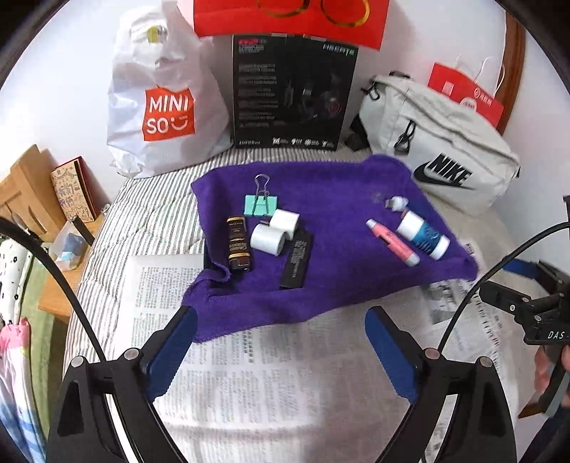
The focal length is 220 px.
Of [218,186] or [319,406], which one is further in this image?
[218,186]

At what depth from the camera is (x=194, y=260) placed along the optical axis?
244 mm

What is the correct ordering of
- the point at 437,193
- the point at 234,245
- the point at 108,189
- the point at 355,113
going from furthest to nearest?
the point at 108,189, the point at 355,113, the point at 437,193, the point at 234,245

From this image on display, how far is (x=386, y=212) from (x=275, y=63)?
30.4cm

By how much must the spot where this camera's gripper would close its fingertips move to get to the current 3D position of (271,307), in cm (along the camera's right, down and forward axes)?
(-0.9, 2.1, 6.5)

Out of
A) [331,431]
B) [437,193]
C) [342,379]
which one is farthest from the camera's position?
[437,193]

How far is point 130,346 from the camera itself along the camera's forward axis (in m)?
0.173

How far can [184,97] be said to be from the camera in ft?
0.753

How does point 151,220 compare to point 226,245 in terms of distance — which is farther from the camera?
point 151,220

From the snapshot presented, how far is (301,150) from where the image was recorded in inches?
16.17

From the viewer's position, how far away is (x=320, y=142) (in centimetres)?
40.2

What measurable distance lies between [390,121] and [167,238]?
414 millimetres

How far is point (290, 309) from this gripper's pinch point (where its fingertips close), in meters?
0.074

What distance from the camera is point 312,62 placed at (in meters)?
0.265

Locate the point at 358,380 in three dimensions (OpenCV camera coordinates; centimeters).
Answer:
(7.3, 12.8, 17.3)

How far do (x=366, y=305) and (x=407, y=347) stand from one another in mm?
160

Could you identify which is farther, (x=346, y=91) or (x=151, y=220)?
(x=346, y=91)

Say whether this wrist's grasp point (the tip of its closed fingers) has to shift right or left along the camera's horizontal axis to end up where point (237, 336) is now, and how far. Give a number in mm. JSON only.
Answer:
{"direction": "left", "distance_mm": 43}

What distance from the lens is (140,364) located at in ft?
0.200

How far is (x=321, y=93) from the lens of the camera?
314 mm

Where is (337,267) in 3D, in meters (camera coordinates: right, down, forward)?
(0.064, 0.023, 0.245)

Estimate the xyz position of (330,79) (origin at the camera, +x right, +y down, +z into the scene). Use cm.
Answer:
(8.4, -29.1, 29.1)

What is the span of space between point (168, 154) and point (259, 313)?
0.968 feet

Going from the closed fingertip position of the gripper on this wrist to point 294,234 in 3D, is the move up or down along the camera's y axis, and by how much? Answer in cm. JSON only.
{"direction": "up", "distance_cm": 5.0}

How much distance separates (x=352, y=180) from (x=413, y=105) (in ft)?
0.639

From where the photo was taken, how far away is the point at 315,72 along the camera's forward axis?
11.01 inches

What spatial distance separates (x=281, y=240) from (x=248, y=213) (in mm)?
73
